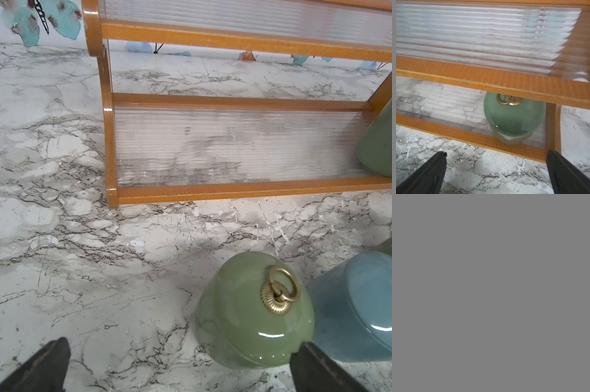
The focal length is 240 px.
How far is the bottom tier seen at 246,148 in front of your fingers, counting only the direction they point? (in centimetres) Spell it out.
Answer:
Thirty centimetres.
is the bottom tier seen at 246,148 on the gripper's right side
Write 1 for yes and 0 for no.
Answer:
1
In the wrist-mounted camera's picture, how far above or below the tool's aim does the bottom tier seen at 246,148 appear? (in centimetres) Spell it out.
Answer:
One centimetre up.
